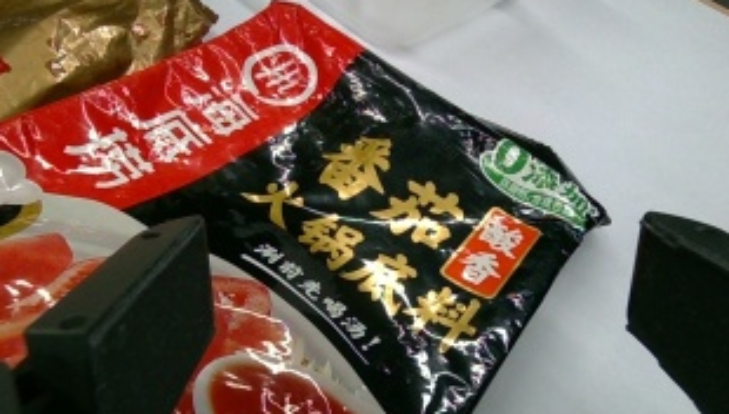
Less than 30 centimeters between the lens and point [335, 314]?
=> yep
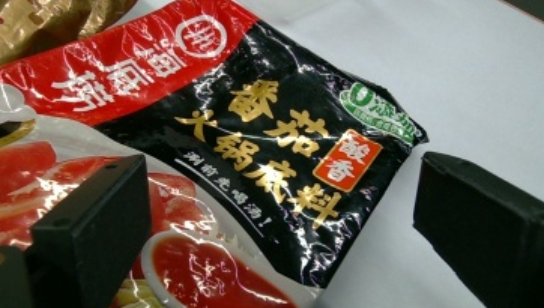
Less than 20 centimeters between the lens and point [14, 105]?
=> yep
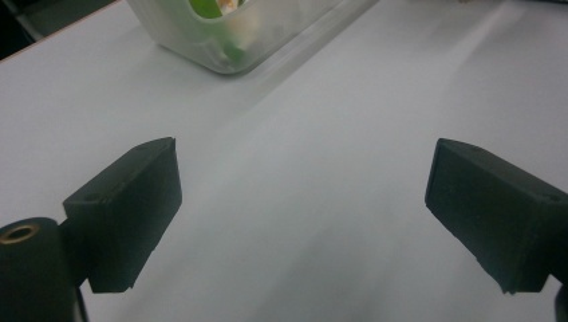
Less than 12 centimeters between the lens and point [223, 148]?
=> nope
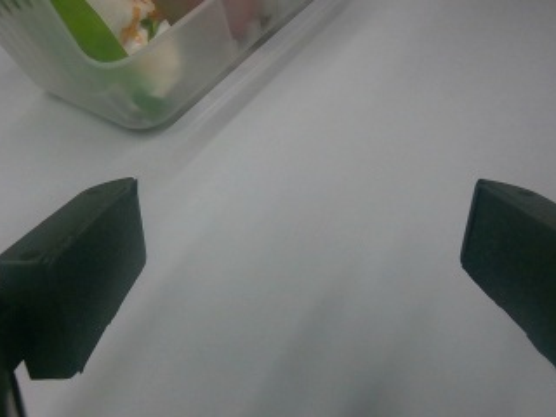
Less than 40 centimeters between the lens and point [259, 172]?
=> yep
